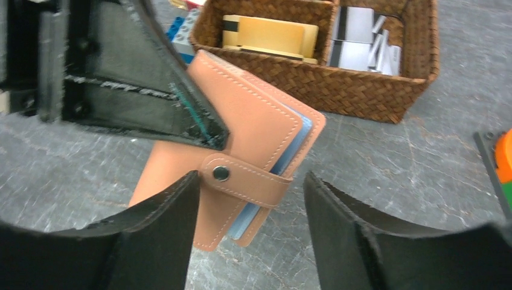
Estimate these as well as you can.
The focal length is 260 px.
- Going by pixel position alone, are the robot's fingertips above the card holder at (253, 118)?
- no
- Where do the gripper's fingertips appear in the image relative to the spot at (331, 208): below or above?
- above
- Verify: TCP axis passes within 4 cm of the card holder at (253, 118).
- yes
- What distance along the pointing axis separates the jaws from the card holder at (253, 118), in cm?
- roughly 2.0 cm
